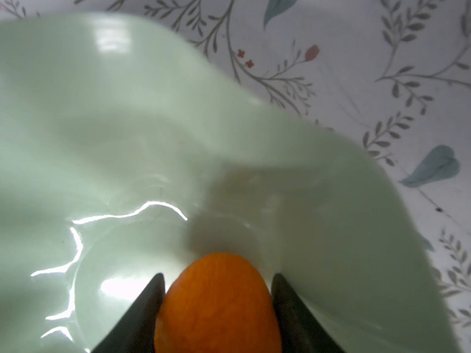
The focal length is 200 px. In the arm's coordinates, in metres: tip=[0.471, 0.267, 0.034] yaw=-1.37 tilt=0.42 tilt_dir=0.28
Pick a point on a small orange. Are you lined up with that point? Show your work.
Small orange: at (217, 305)
Where the gripper would land: (217, 285)
Gap right in the image ≈ 0.000 m
Gap up in the image ≈ 0.006 m, ignoring height (the point only appears below the landing spot because of the viewpoint)
Image right, in the arm's axes = (cos(yaw), sin(yaw)) = (cos(-1.37), sin(-1.37)) = (0.199, -0.980)
Image up, in the arm's axes = (-sin(yaw), cos(yaw)) = (0.980, 0.199)
Move = gap right × image right + gap up × image up = 0.000 × (0.199, -0.980) + 0.006 × (0.980, 0.199) = (0.006, 0.001) m
Target = tip + move = (0.471, 0.267) + (0.006, 0.001) = (0.477, 0.268) m
Distance to move = √(0.006² + 0.001²) = 0.006 m
Lined up (within 0.02 m)? 0.006 < 0.02, so yes
